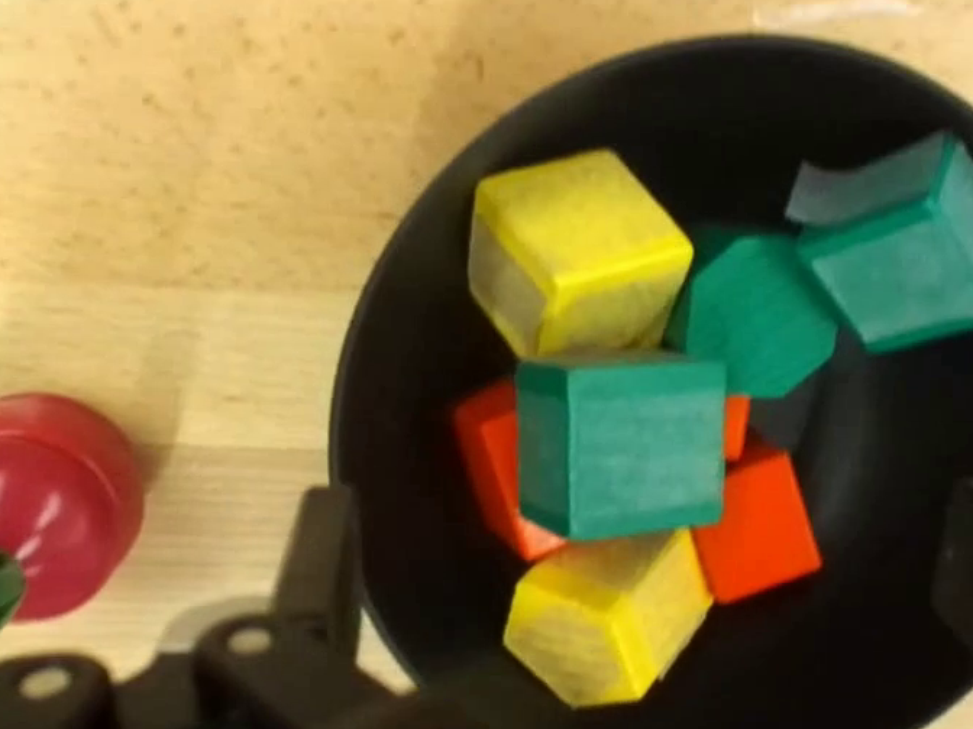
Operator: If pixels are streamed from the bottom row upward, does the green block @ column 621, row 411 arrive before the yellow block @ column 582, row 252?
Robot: Yes
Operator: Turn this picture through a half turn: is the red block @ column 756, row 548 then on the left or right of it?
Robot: Left
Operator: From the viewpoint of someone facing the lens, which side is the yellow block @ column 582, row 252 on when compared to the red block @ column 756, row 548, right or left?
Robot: Right
